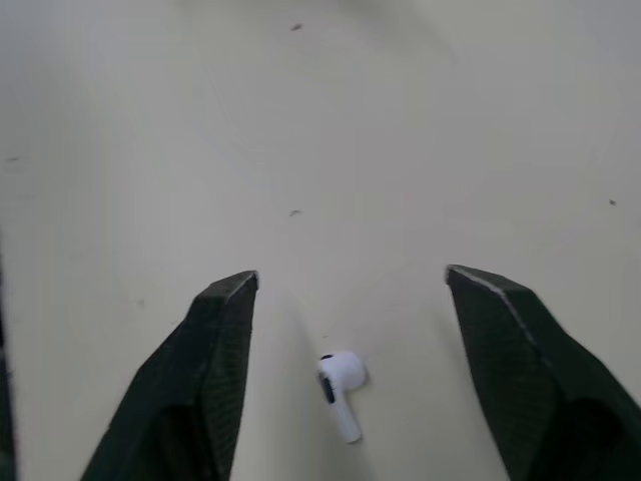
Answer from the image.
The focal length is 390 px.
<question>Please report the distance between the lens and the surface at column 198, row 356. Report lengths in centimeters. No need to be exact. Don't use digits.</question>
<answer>Six centimetres</answer>
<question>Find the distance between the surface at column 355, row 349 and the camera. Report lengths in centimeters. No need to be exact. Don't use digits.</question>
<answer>Fourteen centimetres</answer>
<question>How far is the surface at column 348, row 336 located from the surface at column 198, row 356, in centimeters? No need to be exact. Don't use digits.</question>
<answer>Nine centimetres</answer>
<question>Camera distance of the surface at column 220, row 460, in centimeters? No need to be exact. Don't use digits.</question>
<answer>Seven centimetres</answer>
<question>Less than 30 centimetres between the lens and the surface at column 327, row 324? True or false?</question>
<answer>True</answer>
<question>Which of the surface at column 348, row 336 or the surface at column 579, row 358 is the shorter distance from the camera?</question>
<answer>The surface at column 579, row 358</answer>
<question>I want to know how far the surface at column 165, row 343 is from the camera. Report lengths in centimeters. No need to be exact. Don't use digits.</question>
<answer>Seven centimetres</answer>
